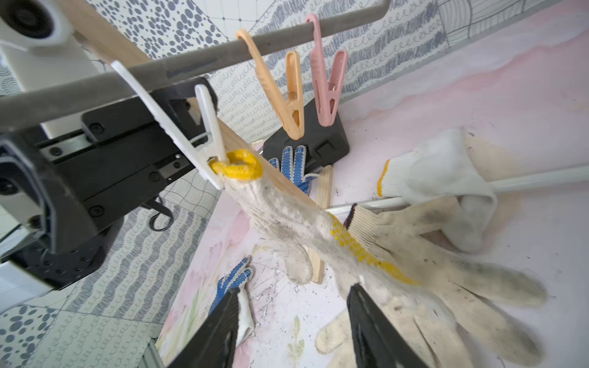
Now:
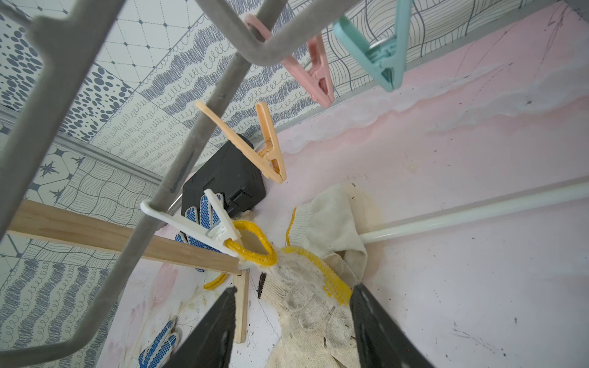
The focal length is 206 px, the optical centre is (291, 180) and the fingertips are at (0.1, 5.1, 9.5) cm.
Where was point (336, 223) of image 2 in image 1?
[451, 167]
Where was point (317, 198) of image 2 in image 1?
[422, 145]
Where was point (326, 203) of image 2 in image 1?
[438, 147]
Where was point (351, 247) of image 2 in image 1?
[474, 191]
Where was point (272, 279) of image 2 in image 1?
[359, 224]
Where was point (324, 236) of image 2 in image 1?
[433, 181]
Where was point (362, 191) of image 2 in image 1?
[486, 140]
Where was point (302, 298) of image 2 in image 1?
[397, 245]
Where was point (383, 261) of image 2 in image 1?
[519, 214]
